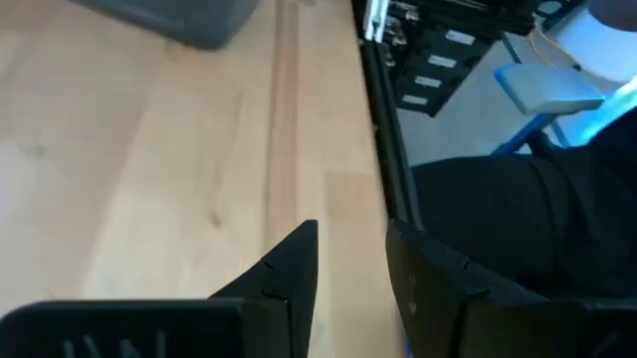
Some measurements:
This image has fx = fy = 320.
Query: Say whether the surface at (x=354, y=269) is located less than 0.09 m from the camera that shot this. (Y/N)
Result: N
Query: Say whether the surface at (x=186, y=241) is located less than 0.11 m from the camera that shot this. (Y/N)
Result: N
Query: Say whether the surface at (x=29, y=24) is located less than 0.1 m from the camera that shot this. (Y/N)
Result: N
